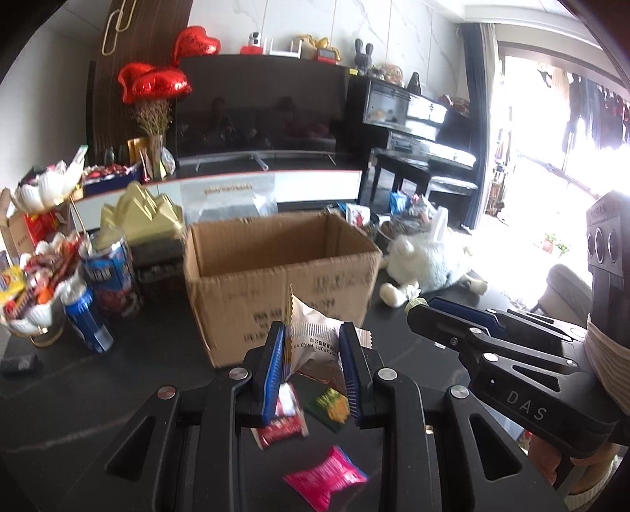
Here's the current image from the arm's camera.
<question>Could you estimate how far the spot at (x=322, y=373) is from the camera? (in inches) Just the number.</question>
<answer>4.8</answer>
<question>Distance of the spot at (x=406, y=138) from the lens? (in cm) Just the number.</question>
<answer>137.6</answer>
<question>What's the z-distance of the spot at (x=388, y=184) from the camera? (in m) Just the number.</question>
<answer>2.049</answer>
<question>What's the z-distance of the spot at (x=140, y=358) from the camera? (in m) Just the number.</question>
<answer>0.285</answer>
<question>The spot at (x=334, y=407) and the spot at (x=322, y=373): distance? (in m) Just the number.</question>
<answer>0.189</answer>
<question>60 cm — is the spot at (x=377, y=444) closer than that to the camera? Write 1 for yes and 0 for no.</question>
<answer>1</answer>
